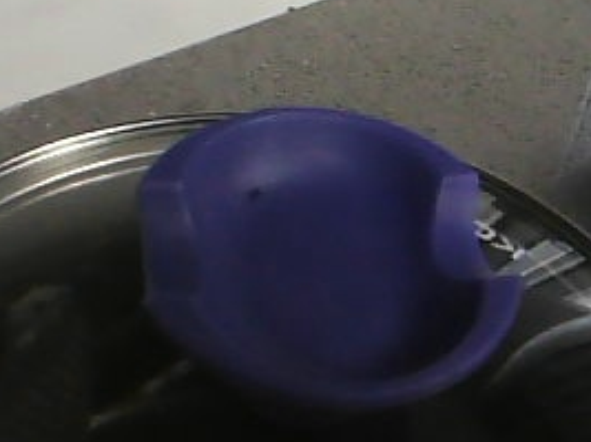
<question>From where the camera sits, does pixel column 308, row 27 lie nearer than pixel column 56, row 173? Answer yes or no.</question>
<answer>No.</answer>
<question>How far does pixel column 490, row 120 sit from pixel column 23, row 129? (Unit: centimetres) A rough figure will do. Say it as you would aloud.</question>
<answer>Twenty-one centimetres.</answer>
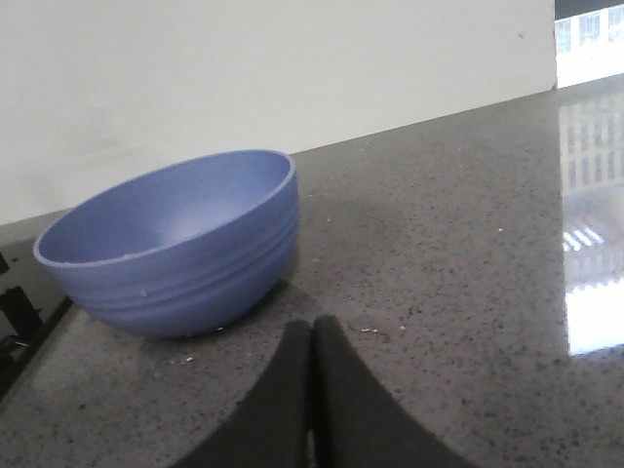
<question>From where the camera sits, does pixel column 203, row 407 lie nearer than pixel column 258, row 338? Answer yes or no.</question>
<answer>Yes.</answer>
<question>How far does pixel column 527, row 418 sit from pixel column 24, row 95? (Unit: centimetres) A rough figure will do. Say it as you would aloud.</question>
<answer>Fifty-eight centimetres.</answer>
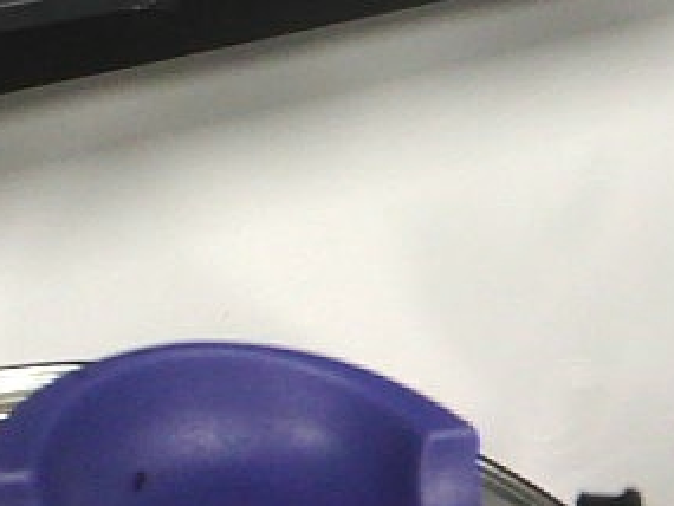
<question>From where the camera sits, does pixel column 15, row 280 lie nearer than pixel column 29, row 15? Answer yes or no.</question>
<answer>No.</answer>
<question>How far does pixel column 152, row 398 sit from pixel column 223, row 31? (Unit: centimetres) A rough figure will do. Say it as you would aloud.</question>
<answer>Nineteen centimetres.</answer>
